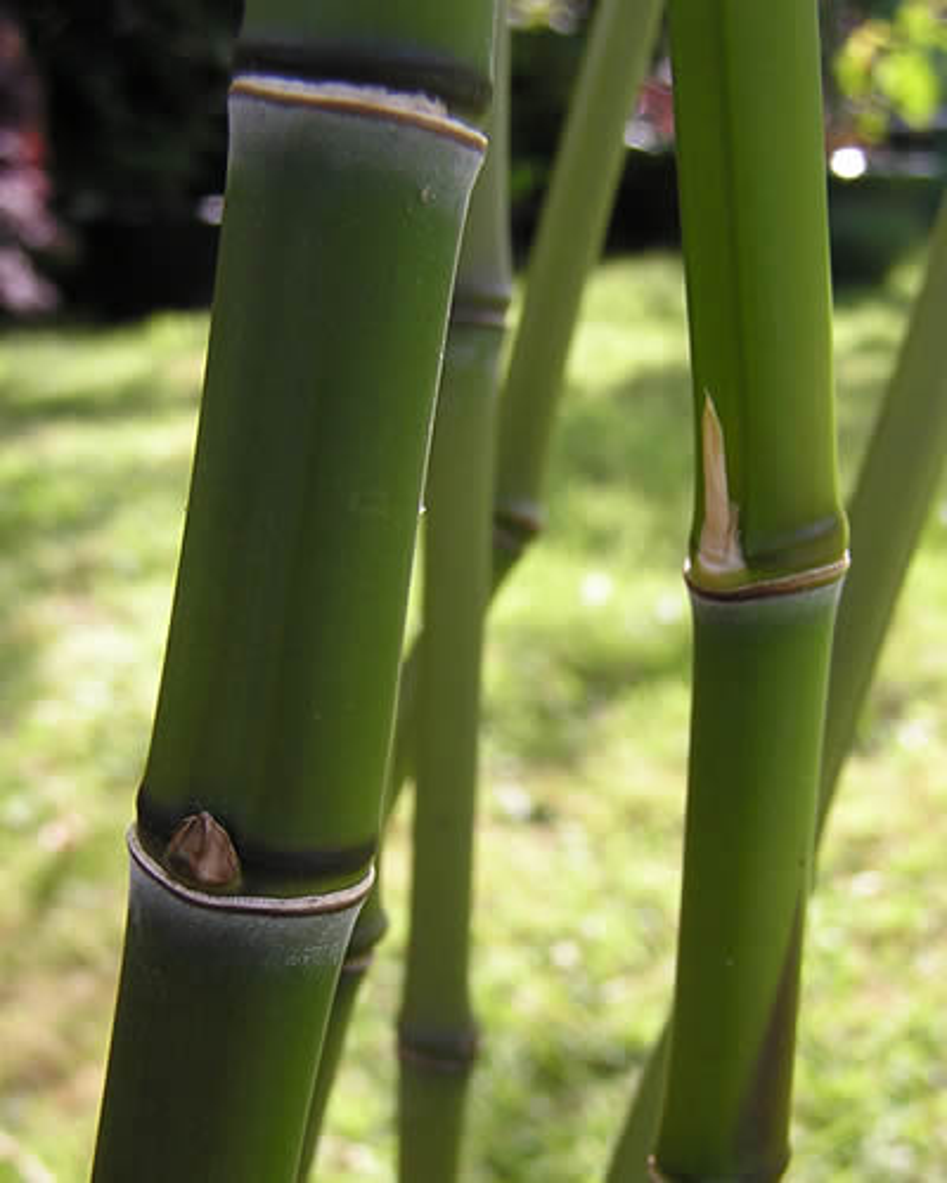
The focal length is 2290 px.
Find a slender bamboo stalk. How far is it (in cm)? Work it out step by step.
Location: (455, 692)
Edge pixels: (427, 1174), (503, 39)
Size in pixels = sqrt((503 - 427)^2 + (1174 - 39)^2) = 1138 px
Physical size: about 26.7 cm
Distance = focal length * physical size / size in pixels = 2290 * 26.7 / 1138 = 53.7 cm
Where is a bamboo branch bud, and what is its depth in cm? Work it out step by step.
Location: (718, 500)
Edge pixels: (709, 391), (723, 573)
Size in pixels = sqrt((723 - 709)^2 + (573 - 391)^2) = 183 px
Physical size: about 3.2 cm
Distance = focal length * physical size / size in pixels = 2290 * 3.2 / 183 = 40.0 cm
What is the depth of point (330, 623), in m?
0.353
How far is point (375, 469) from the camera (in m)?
0.351
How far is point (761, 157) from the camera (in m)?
0.364
